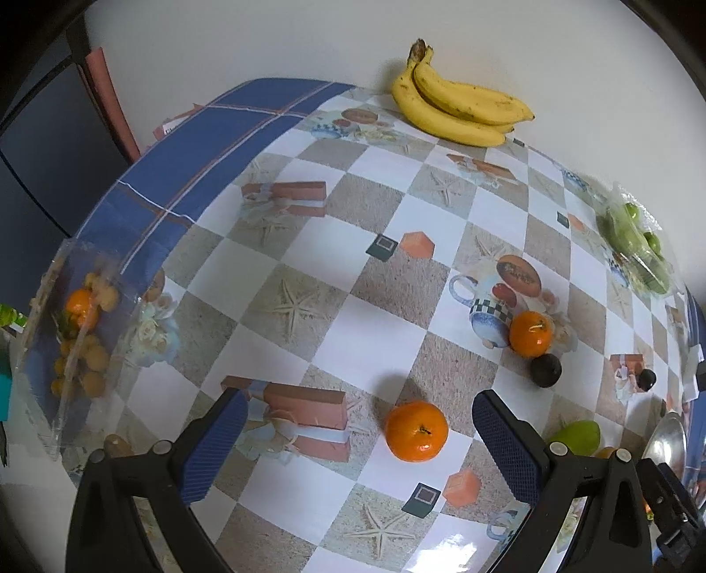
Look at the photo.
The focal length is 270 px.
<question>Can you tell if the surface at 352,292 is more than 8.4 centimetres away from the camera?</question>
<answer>Yes</answer>
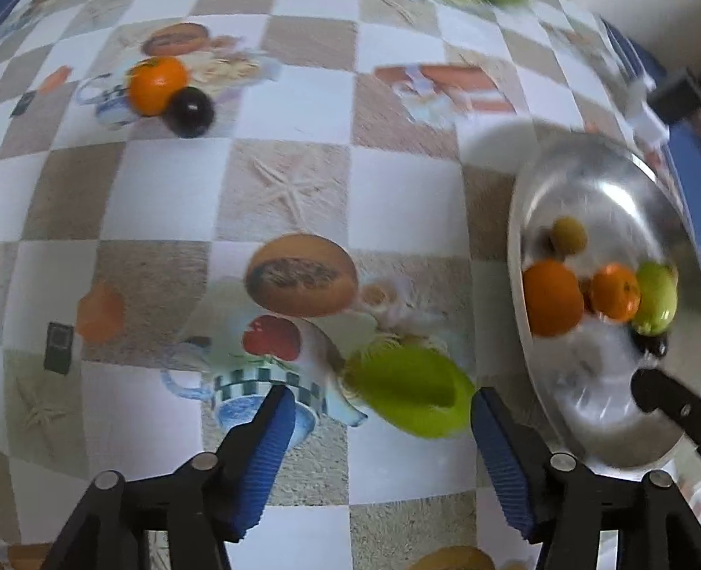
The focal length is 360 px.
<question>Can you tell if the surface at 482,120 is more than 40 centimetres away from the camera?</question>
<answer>No</answer>
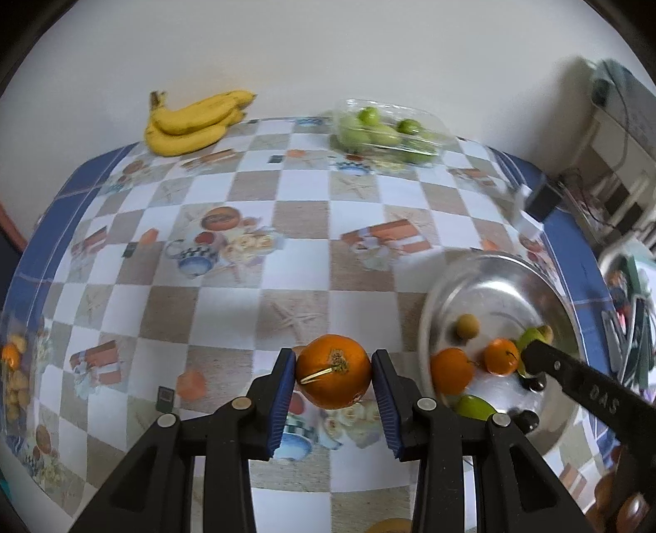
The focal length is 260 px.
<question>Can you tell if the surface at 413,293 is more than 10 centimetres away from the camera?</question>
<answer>Yes</answer>
